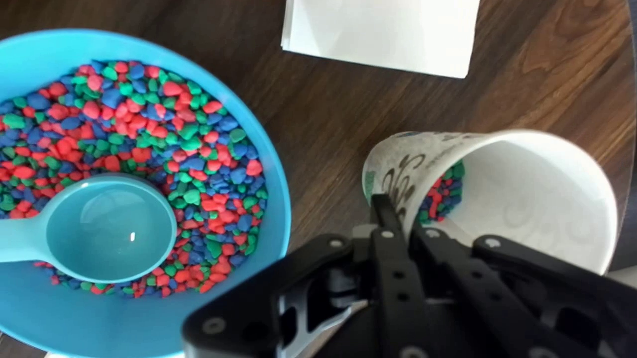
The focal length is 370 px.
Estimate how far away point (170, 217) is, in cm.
20.4
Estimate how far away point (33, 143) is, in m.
0.192
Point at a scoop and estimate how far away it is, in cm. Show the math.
Position in the image: (109, 228)
Edge pixels: (88, 178), (88, 281)
Apparent size = 281 - 178 = 103 px
Physical size ~ 5.5 cm
Distance = focal length * physical size / apparent size = 370 * 5.5 / 103 = 19.8 cm
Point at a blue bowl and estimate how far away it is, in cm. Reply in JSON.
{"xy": [109, 320], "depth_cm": 21.3}
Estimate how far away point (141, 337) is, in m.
0.210
